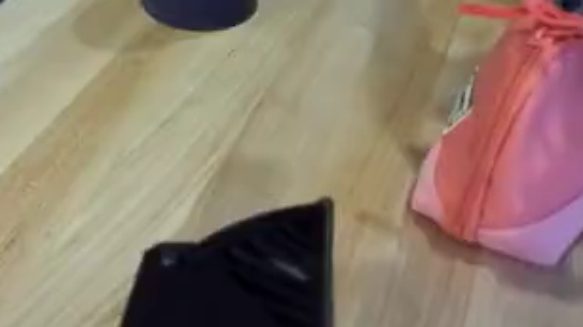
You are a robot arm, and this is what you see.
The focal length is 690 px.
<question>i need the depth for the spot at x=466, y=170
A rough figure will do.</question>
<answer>The depth is 307 millimeters.</answer>
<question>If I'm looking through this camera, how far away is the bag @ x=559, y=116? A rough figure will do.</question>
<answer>That's 290 millimeters.</answer>
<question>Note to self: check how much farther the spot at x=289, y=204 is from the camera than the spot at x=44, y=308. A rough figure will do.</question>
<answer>Around 50 millimeters deeper.</answer>
